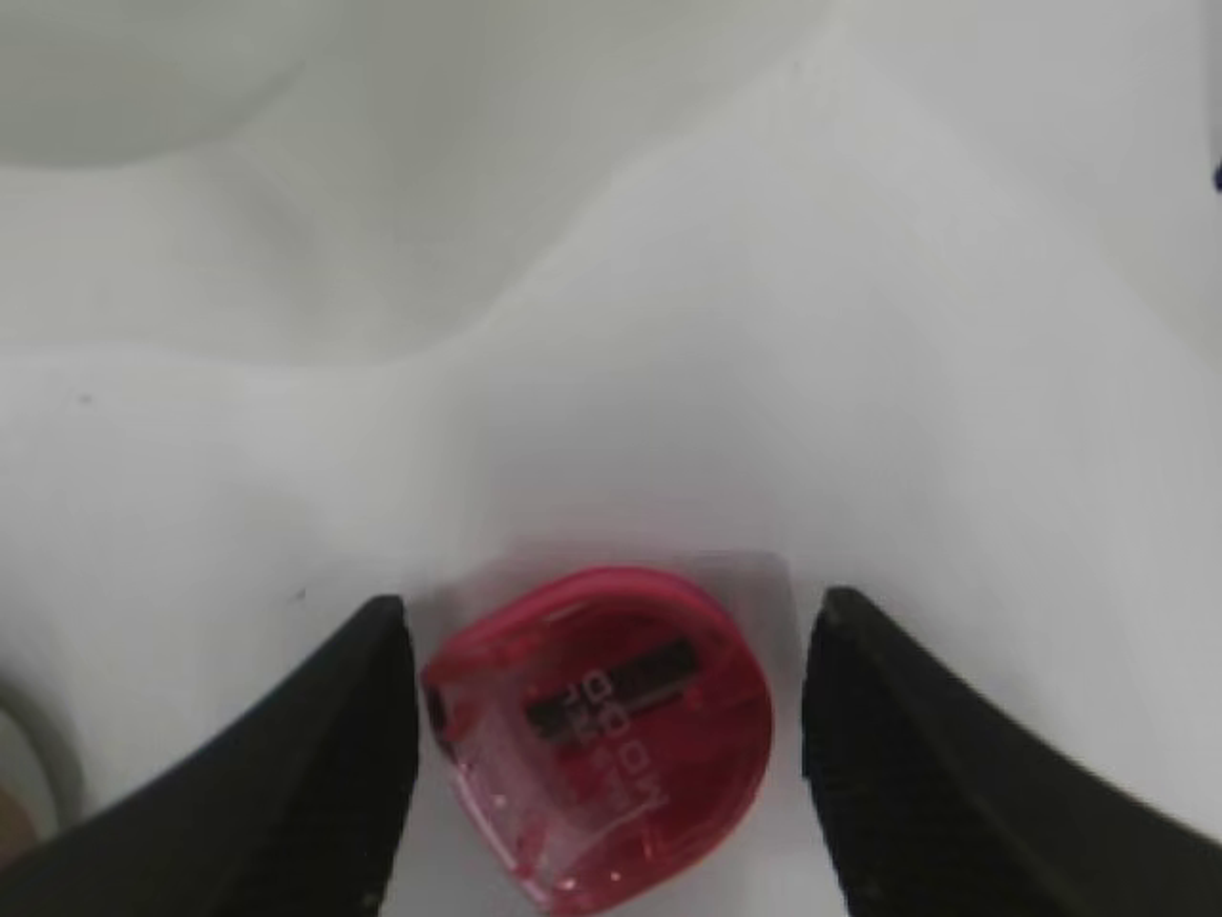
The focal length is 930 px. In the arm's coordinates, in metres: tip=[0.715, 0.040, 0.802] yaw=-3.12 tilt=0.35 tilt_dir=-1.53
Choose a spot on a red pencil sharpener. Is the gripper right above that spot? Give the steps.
Red pencil sharpener: pixel (596, 730)
Spot straight below the gripper: (605, 619)
Error right in the picture ~ -0.001 m
Error up in the picture ~ -0.011 m
Picture right, in the arm's axes = (cos(yaw), sin(yaw)) = (cos(-3.12), sin(-3.12)) = (-1.000, -0.022)
Picture up, in the arm's axes = (-sin(yaw), cos(yaw)) = (0.022, -1.000)
Move = error right * picture right + error up * picture up = -0.001 * (-1.000, -0.022) + (-0.011) * (0.022, -1.000) = (0.001, 0.011) m
New position = tip + move = (0.715, 0.040) + (0.001, 0.011) = (0.716, 0.051) m
Length of the move = sqrt(0.001**2 + 0.011**2) = 0.011 m
Lined up (within 0.02 m)? 0.011 < 0.02, so yes
